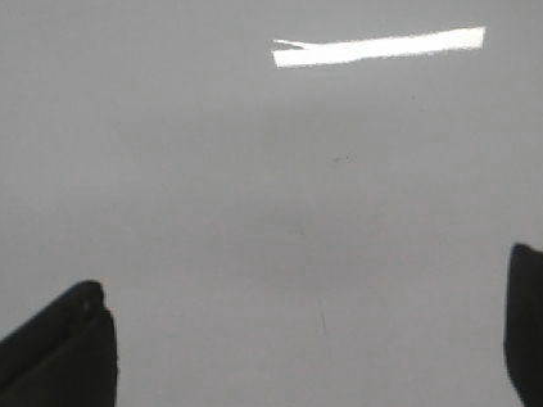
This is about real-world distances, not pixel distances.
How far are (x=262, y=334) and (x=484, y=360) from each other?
5.02 inches

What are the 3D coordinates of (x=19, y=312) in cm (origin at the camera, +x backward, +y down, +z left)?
(-39.3, 6.4, 14.9)

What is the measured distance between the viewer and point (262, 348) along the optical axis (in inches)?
14.83

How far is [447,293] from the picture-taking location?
0.36 metres

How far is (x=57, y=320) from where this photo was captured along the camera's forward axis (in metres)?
0.10

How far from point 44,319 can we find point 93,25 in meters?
0.28

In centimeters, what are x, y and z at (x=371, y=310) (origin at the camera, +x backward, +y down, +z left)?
(-36.4, 6.1, -5.8)

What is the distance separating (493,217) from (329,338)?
0.12m

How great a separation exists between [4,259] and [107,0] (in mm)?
164

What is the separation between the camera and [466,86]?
0.34m

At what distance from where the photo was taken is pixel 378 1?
0.34 metres

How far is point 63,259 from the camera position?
1.255 feet

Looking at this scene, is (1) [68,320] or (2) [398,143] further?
(2) [398,143]

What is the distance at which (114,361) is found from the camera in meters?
0.12

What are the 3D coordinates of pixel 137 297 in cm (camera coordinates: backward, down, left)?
(-38.0, 5.4, 7.8)

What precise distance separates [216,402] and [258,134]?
160 mm

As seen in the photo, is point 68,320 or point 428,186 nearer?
point 68,320

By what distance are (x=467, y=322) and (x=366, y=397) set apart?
0.240 feet

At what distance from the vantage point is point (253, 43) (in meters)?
0.35

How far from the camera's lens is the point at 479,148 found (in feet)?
1.13

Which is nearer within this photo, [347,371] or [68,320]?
[68,320]
